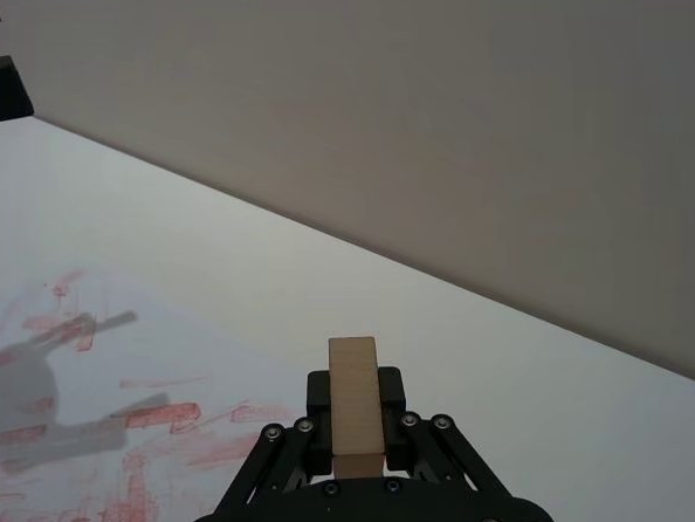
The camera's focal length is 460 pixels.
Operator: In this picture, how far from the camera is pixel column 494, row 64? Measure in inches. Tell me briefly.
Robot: That's 11.5 inches.
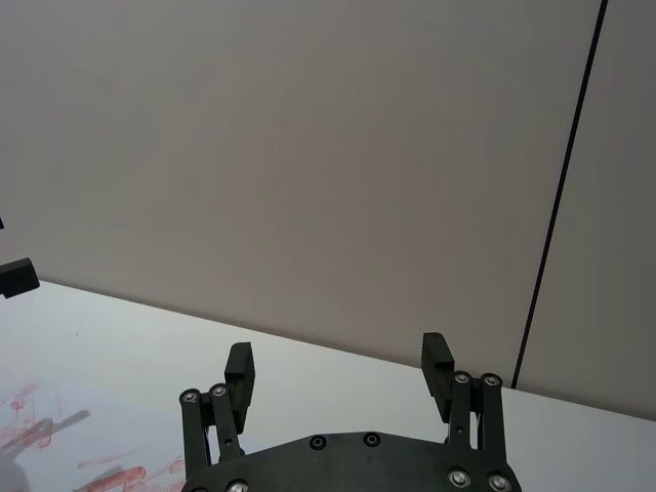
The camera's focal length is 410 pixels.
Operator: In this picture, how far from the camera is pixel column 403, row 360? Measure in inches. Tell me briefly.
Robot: That's 18.3 inches.
